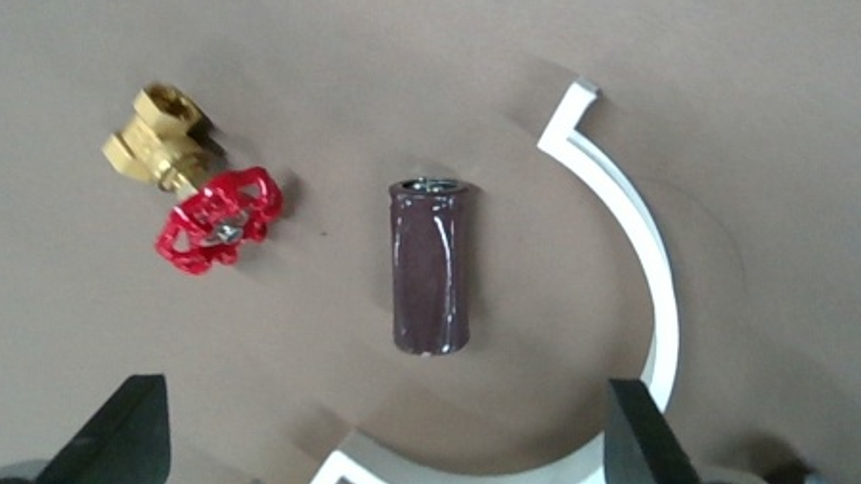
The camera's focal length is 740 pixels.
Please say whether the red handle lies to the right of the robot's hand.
no

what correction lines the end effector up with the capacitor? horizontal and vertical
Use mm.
You'd go 10 mm to the right and 5 mm up.

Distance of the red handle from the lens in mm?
Approximately 279 mm.

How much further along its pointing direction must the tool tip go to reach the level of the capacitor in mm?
Around 111 mm to go.

